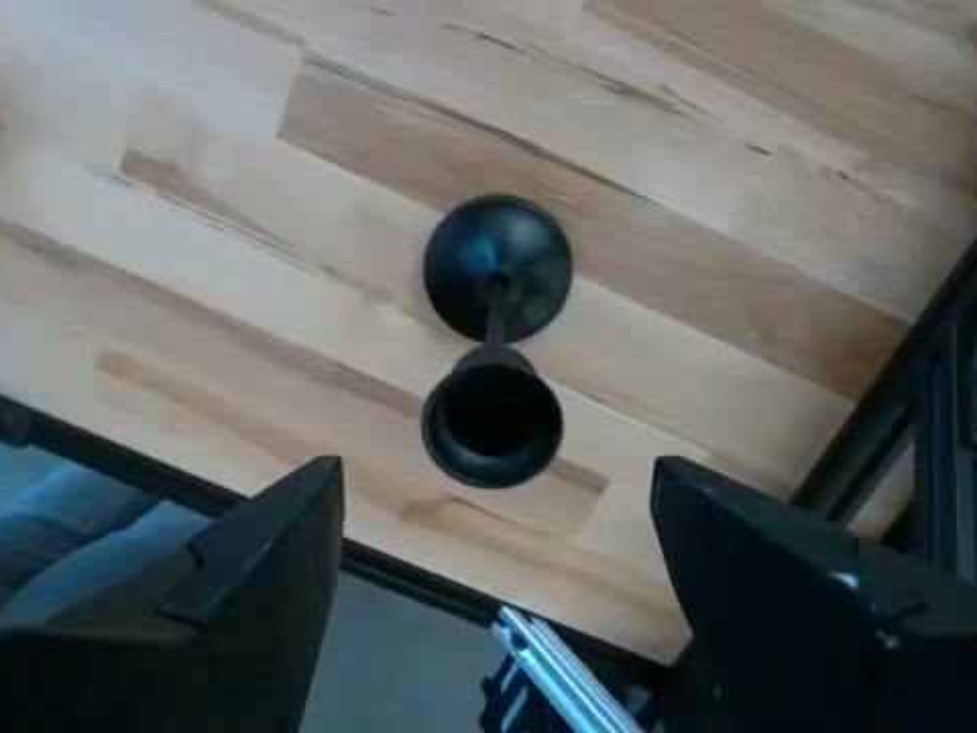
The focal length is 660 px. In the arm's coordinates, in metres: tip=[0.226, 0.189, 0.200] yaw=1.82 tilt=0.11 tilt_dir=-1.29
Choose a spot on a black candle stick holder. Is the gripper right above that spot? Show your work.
Black candle stick holder: at (497, 267)
Where the gripper would land: (516, 374)
Offset right in the picture ≈ -0.011 m
Offset up in the picture ≈ -0.007 m, after correcting for the viewing angle (in raw pixels, the point is above the landing spot)
Picture right, in the arm's axes = (cos(yaw), sin(yaw)) = (cos(1.82), sin(1.82)) = (-0.247, 0.969)
Picture up, in the arm's axes = (-sin(yaw), cos(yaw)) = (-0.969, -0.247)
Move = offset right × picture right + offset up × picture up = -0.011 × (-0.247, 0.969) + (-0.007) × (-0.969, -0.247) = (0.009, -0.009) m
New position = tip + move = (0.226, 0.189) + (0.009, -0.009) = (0.235, 0.180) m
Distance to move = √(0.009² + (-0.009)²) = 0.013 m
Lined up (within 0.02 m)? 0.013 < 0.02, so yes
